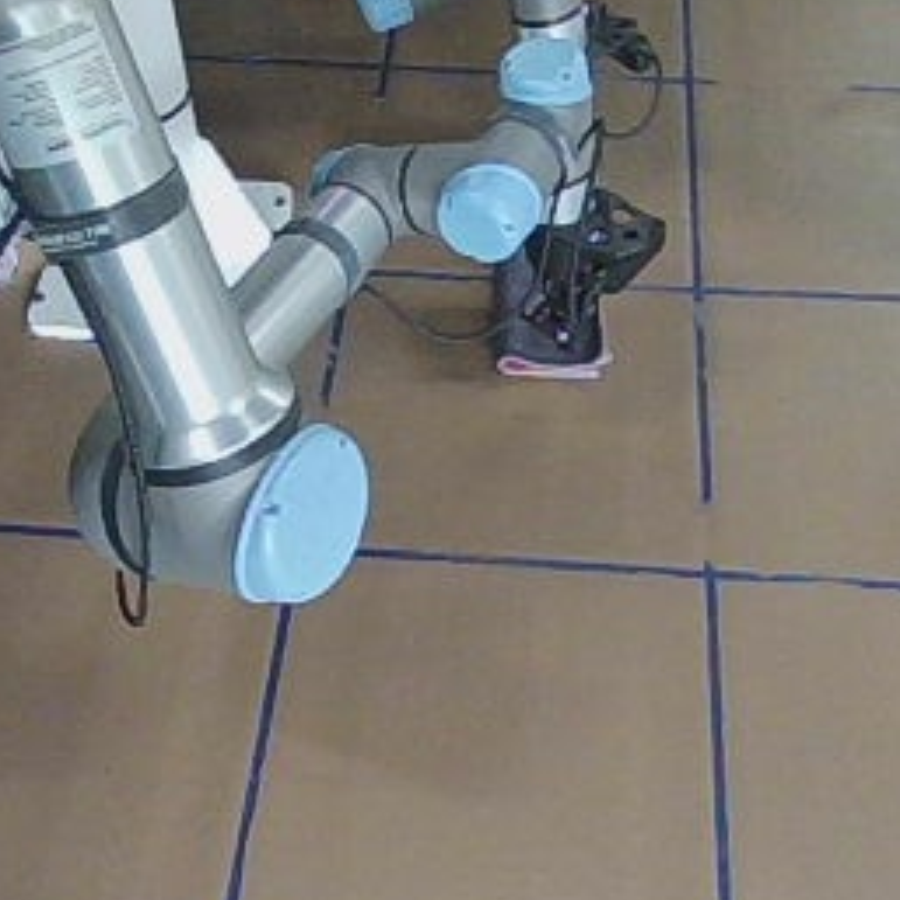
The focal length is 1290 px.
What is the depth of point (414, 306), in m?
1.445
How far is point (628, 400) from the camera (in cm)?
136.4
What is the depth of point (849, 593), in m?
1.225
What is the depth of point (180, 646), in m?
1.186
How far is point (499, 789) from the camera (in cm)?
110.1
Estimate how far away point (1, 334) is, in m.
1.416
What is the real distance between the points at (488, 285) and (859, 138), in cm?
54.5
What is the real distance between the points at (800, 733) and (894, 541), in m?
0.249
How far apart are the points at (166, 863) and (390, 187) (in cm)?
59.6
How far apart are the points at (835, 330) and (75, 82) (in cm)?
97.8
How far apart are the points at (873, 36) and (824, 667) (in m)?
1.037
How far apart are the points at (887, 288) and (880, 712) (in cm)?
56.4
